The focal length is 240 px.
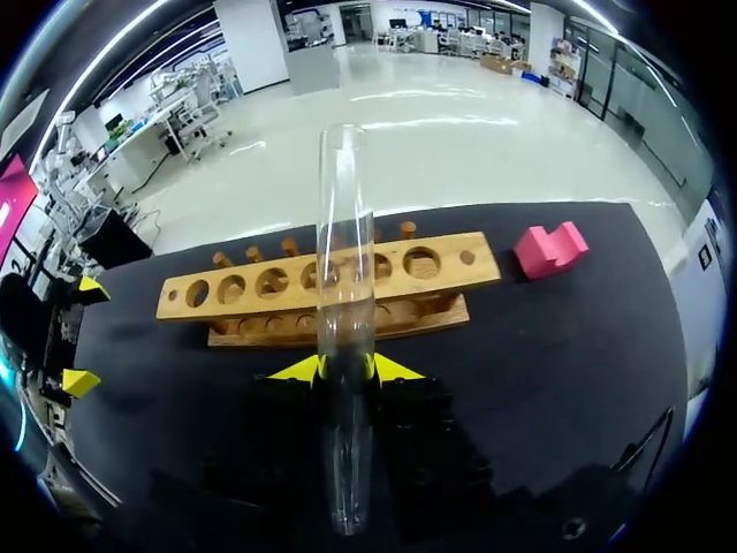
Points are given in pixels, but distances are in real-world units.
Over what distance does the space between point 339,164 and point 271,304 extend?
0.282 ft

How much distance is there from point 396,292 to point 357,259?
33mm

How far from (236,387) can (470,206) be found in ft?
1.035

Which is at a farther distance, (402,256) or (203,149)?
(203,149)

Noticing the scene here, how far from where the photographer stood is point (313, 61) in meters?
2.396

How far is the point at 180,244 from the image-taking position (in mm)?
1468

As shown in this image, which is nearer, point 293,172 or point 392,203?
point 392,203

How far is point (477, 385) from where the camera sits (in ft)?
0.534

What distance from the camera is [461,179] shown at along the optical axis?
1.496 m

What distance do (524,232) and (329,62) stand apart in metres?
3.593

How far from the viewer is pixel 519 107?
7.264 feet

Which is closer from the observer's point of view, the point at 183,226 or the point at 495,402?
the point at 495,402

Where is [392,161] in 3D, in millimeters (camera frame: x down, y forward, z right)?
(-783, 1654, 283)

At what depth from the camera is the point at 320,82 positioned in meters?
2.684

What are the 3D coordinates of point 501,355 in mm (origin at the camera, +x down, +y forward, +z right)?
(75, 172, 127)

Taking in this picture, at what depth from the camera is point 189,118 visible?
205.9 cm

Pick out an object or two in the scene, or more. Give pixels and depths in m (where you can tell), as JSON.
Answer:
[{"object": "rack", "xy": [266, 288], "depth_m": 0.150}, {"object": "clear glass test tube", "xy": [346, 266]}, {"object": "pink block", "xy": [548, 249], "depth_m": 0.177}]

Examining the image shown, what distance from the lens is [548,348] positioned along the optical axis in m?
0.164
